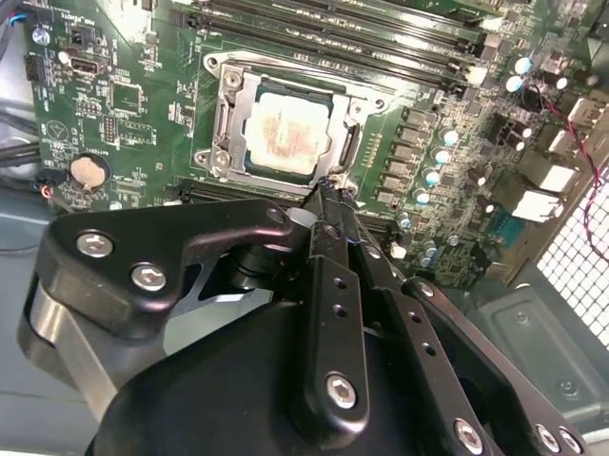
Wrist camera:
nearer of point (139,153) and point (474,431): point (474,431)
point (290,335) depth from viewpoint: 78 mm
point (379,211) / point (260,184) distance: 80 mm
